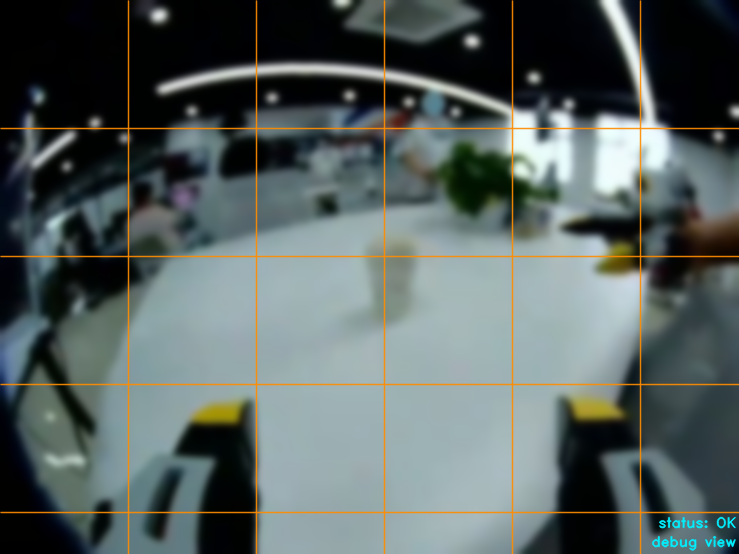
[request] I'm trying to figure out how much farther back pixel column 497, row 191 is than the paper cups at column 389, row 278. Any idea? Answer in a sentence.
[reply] The camera's distance to pixel column 497, row 191 is greater than its distance to the paper cups at column 389, row 278 by 40.0 cm.
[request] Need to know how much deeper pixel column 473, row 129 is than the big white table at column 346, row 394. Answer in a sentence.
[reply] The depth offset of pixel column 473, row 129 relative to the big white table at column 346, row 394 is 505.1 cm.
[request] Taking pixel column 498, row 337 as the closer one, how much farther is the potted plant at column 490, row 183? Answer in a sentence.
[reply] Depth-wise, the potted plant at column 490, row 183 exceeds pixel column 498, row 337 by 40.9 cm.
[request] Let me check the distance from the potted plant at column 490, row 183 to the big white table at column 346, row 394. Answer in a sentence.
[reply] From the potted plant at column 490, row 183 to the big white table at column 346, row 394 it is 74.4 cm.
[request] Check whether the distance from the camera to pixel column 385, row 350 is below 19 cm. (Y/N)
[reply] N.
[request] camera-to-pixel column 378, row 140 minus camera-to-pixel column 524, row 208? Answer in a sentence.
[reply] How much farther pixel column 378, row 140 is than pixel column 524, row 208 from the camera: 448.5 cm.
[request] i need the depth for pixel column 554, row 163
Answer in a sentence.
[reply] The range from the camera to pixel column 554, row 163 is 169.6 cm.
